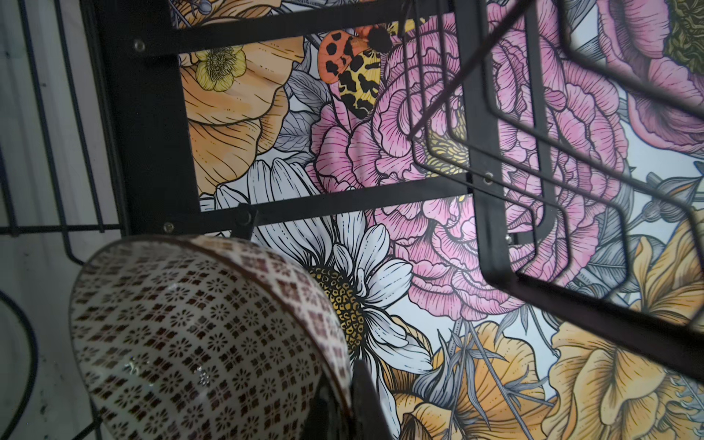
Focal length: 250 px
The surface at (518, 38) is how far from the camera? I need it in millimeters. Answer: 272
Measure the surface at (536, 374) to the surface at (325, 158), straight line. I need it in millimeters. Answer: 347
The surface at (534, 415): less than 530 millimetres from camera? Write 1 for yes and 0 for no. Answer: 1
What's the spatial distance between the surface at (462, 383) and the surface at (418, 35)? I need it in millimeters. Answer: 375
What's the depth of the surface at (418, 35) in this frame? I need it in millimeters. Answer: 269
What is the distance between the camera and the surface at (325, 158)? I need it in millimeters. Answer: 276
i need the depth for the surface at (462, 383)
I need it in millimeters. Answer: 294
